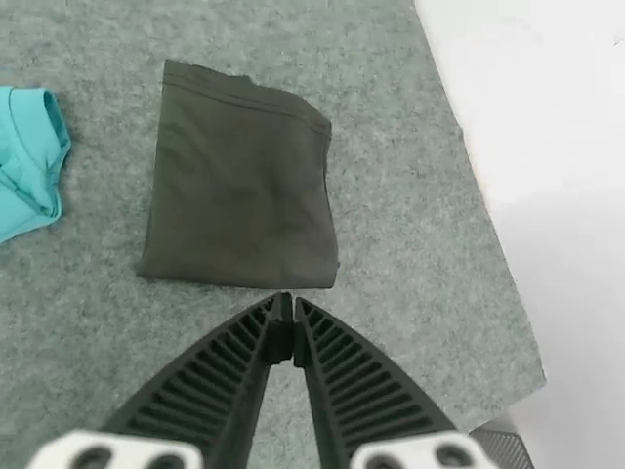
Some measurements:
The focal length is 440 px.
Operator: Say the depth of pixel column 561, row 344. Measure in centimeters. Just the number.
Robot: 49.9
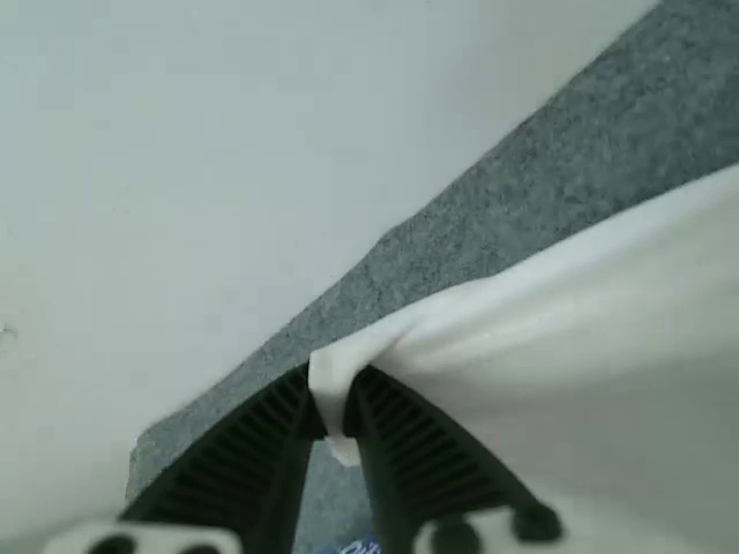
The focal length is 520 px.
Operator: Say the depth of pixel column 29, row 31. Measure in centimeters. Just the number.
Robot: 26.6
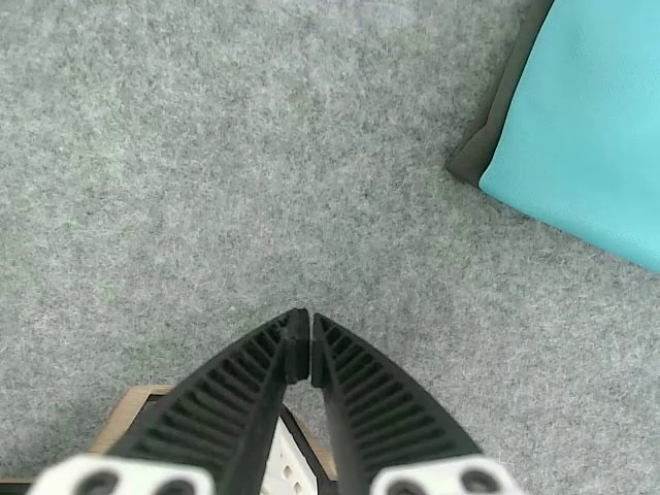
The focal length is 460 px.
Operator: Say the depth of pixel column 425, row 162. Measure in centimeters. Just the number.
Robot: 23.1
